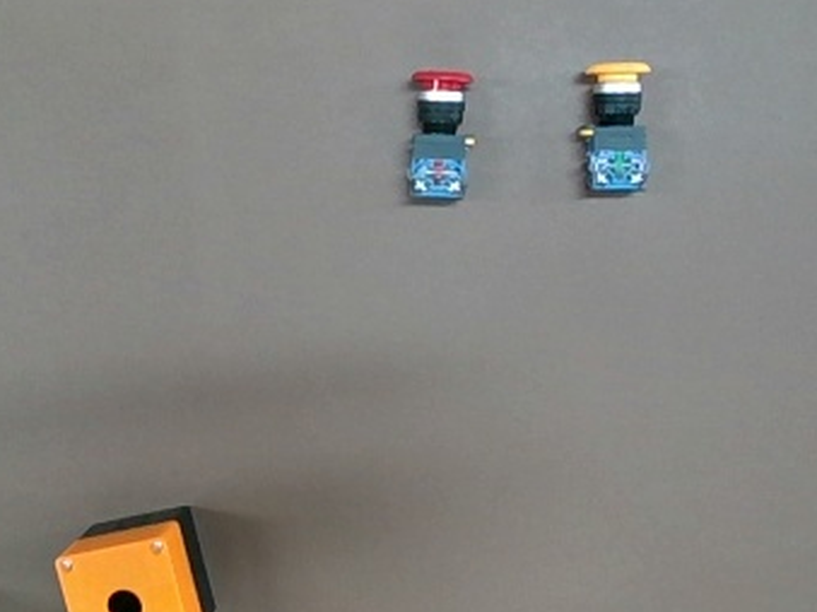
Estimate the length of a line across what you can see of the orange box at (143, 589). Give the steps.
Physical span ≈ 8.6 cm
Endpoints: (67, 608), (206, 575)
Apparent span = √((206 − 67)² + (608 − 575)²) = 143 px
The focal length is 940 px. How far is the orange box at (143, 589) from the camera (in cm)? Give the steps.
Depth = focal length × physical span / apparent span = 940 × 8.6 / 143 = 56.5 cm
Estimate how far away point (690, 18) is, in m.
0.578
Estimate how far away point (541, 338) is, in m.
0.607
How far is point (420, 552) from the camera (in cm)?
62.8
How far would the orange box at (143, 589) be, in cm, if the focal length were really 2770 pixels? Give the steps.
Depth = focal length × physical span / apparent span = 2770 × 8.6 / 143 = 166.6 cm
